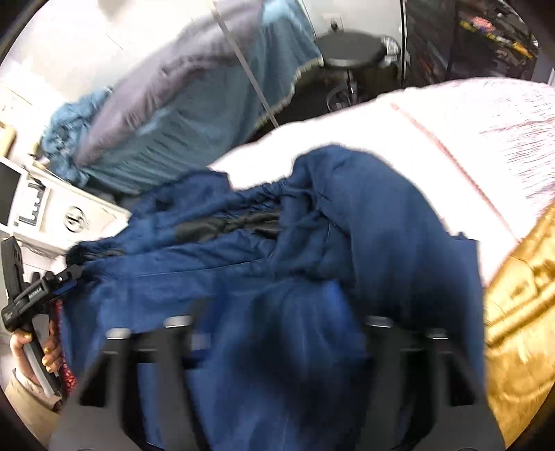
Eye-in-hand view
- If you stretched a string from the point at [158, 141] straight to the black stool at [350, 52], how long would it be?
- 90.9 centimeters
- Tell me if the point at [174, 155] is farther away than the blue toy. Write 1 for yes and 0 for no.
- not in frame
